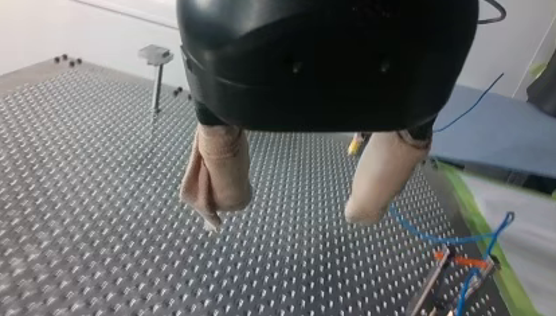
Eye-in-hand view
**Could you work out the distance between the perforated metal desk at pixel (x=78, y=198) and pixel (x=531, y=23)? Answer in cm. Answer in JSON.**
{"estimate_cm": 147.2}

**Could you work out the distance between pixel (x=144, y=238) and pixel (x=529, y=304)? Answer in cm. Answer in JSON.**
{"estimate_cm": 47.1}

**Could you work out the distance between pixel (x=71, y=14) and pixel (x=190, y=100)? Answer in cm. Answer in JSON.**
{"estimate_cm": 70.6}

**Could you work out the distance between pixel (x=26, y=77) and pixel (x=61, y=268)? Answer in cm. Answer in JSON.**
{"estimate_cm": 47.5}

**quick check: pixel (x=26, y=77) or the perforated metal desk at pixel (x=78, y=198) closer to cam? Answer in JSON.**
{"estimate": "perforated metal desk at pixel (x=78, y=198)"}

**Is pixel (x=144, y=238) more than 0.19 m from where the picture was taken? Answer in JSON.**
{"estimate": true}

